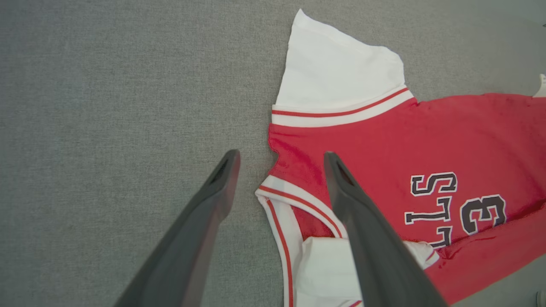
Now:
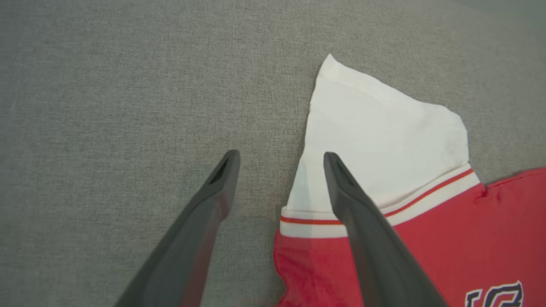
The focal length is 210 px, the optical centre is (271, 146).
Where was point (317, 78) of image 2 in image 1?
[292, 27]
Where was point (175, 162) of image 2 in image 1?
[195, 81]
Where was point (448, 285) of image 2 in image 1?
[396, 169]
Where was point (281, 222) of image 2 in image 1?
[272, 117]
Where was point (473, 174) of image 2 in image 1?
[408, 91]
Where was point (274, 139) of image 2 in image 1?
[263, 67]
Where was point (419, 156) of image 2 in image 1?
[368, 81]
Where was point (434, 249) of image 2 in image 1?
[383, 143]
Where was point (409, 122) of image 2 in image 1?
[360, 58]
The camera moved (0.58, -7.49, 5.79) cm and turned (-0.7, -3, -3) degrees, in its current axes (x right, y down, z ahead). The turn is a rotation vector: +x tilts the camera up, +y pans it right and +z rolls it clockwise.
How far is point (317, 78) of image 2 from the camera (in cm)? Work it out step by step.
Match in image 1: (292, 27)
Lens distortion: small
Without the rotation = (292, 27) rotated by (0.7, 3, 3) degrees = (310, 24)
Shift in y = 24 - 78 = -54 px
Pixels from centre = 24 - 146 = -122 px
Depth = (focal length * move down - pixels from centre * move ahead) / shift = (210 * (-7.49) - (-122) * 5.79) / (-54) = (-1572.9 - (-706.38)) / (-54) = -866.52 / (-54) = 16.0 cm
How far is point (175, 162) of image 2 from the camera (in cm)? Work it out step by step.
Match in image 1: (195, 81)
Lens distortion: small
Without the rotation = (195, 81) rotated by (0.7, 3, 3) degrees = (210, 76)
Shift in y = 76 - 162 = -86 px
Pixels from centre = 76 - 146 = -70 px
Depth = (focal length * move down - pixels from centre * move ahead) / shift = (210 * (-7.49) - (-70) * 5.79) / (-86) = (-1572.9 - (-405.3)) / (-86) = -1167.6 / (-86) = 13.6 cm
